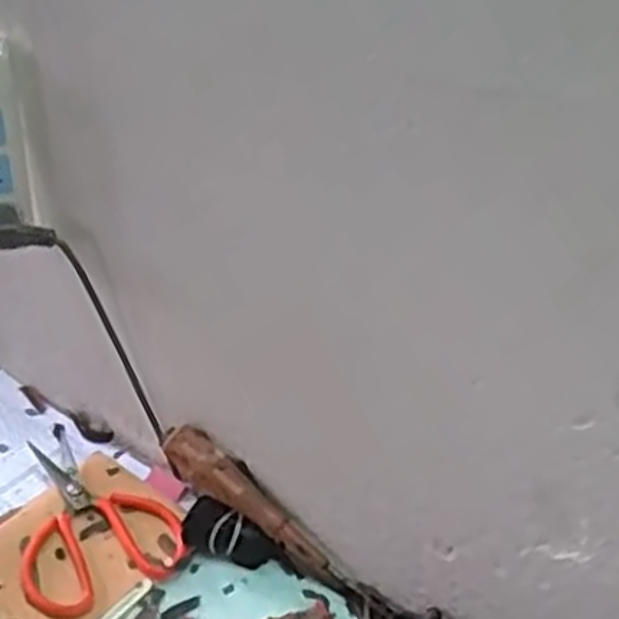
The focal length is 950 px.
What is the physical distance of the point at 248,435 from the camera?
743 millimetres

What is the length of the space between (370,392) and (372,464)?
0.059 meters

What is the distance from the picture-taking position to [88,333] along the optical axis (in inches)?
33.61

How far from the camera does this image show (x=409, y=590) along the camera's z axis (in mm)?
714

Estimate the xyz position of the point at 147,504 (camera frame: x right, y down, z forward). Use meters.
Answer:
(-0.137, 0.165, 0.791)

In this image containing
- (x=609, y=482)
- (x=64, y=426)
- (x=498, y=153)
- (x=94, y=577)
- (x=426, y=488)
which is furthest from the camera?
(x=64, y=426)

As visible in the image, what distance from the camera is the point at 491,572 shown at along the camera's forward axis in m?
0.651

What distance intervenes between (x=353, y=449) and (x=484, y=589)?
0.128m

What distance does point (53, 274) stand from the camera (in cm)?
86.8

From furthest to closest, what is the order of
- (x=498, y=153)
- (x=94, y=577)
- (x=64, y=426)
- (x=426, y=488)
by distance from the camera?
(x=64, y=426)
(x=94, y=577)
(x=426, y=488)
(x=498, y=153)

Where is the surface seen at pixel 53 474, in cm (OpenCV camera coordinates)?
(-22.6, 14.6, 82.2)

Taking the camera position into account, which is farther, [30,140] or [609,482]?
[30,140]

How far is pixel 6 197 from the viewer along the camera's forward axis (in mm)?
714

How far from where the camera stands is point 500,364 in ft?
1.812

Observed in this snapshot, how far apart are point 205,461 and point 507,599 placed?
0.246m

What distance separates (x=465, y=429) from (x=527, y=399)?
0.196 ft

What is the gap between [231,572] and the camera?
759 mm

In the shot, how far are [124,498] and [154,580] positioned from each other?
8.3 cm

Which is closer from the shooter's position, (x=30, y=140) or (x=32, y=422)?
(x=30, y=140)

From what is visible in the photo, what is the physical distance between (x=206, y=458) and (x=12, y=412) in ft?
0.849

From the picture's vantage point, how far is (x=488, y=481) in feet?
2.017

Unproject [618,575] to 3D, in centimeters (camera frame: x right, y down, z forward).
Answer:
(18.0, 15.6, 58.1)

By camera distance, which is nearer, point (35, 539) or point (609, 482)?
point (609, 482)
